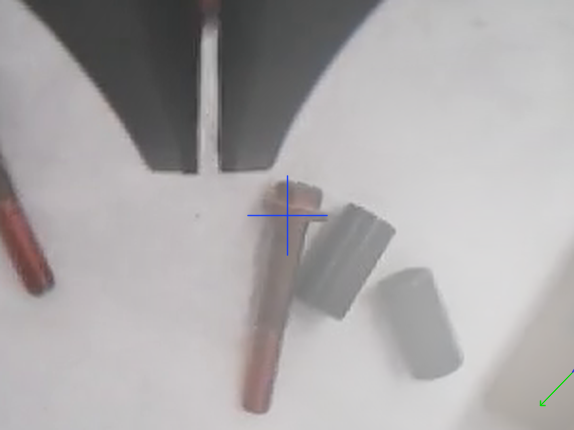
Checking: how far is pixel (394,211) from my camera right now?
Looks like 31.5 cm.
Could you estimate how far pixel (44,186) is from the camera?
Depth: 28.5 cm.
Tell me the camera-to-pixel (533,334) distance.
Somewhere near 32.3 cm.
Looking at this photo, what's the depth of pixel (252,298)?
Roughly 30.4 cm from the viewpoint.
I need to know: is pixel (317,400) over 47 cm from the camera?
no
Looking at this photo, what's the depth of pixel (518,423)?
About 30.4 cm from the camera.
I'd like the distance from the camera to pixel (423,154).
Roughly 31.6 cm.
